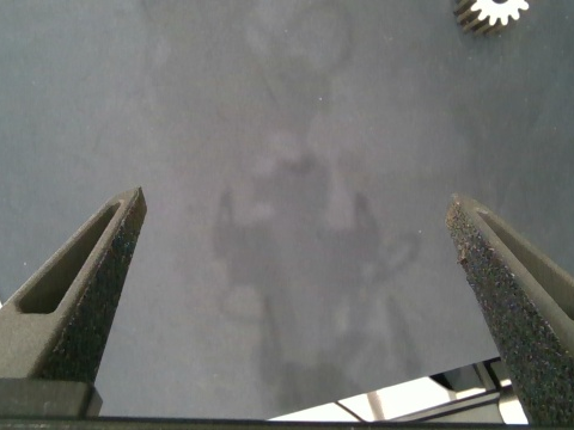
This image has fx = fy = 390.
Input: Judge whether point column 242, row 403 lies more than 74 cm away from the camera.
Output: no
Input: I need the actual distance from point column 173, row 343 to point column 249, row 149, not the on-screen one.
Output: about 17.9 cm
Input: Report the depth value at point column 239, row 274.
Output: about 32.4 cm
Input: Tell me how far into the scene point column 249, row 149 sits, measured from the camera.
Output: about 30.9 cm
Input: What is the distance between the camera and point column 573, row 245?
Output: about 32.2 cm
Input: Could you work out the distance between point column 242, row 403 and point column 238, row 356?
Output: about 4.4 cm
